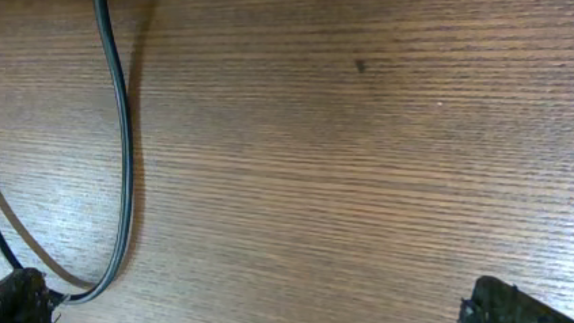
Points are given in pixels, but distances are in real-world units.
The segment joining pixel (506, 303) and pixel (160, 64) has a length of 0.140 meters.
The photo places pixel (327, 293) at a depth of 0.178 meters.
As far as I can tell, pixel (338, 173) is 0.162 meters from the camera.
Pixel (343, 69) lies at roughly 0.150 meters from the camera.
